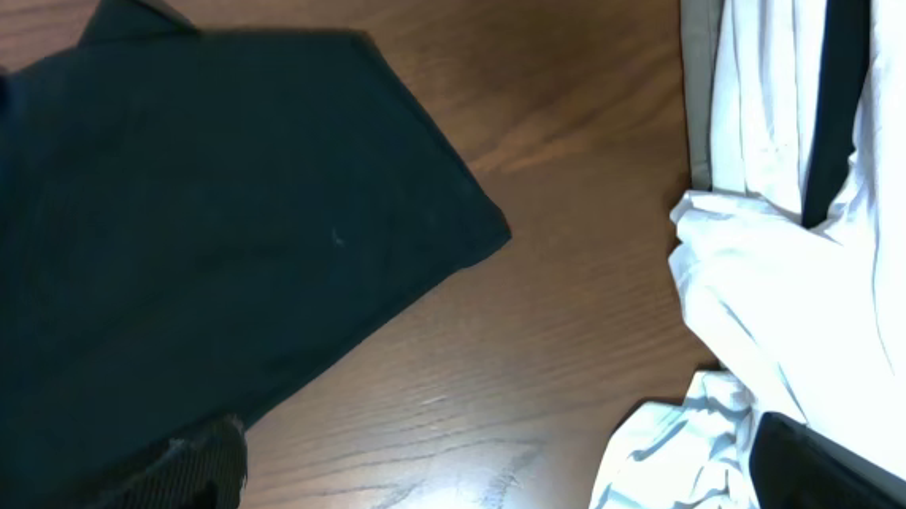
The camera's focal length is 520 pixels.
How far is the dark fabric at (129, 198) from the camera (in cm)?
36.8
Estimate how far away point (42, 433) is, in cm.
34.6
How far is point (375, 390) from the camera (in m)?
0.34
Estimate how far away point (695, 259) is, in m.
0.31
